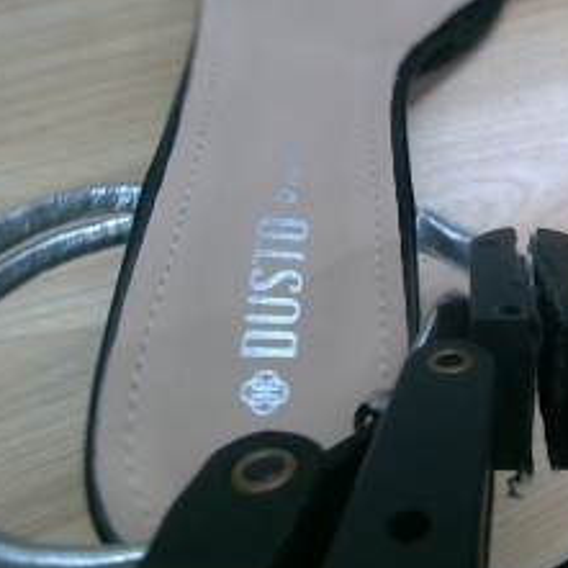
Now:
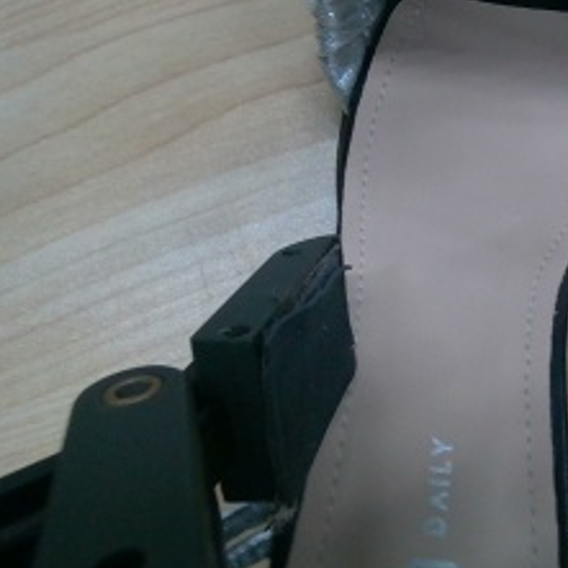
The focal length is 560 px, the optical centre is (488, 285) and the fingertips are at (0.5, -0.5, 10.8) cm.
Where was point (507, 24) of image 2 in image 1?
out of view
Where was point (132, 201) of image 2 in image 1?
out of view
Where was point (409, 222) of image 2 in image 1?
[265, 13]
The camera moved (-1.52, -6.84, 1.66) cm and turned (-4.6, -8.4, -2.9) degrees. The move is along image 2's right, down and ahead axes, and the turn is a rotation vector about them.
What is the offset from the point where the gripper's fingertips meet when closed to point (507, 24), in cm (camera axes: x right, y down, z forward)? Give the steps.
Match in image 1: out of view, so can't triangulate
Depth ~ 13.9 cm
Right of the camera = (x - centre x) * depth / focal length = (507 - 488) * 13.9 / 560 = 0.5 cm
Down from the camera = (y - centre y) * depth / focal length = (24 - 285) * 13.9 / 560 = -6.5 cm
From the fingertips = (right, down, depth) - fingertips = (0.5, -6.5, 13.9) - (0.5, -0.5, 10.8) = (0.0, -6.0, 3.1) cm
Would closing now pinch that exact spot? no
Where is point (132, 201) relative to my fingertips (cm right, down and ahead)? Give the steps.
Match in image 1: out of view, so can't triangulate
Depth ~ 13.9 cm
Right of the camera = (x - centre x) * depth / focal length = (132 - 488) * 13.9 / 560 = -8.8 cm
Down from the camera = (y - centre y) * depth / focal length = (201 - 285) * 13.9 / 560 = -2.1 cm
From the fingertips = (right, down, depth) - fingertips = (-8.8, -2.1, 13.9) - (0.5, -0.5, 10.8) = (-9.3, -1.6, 3.1) cm
Would closing now pinch that exact spot? no
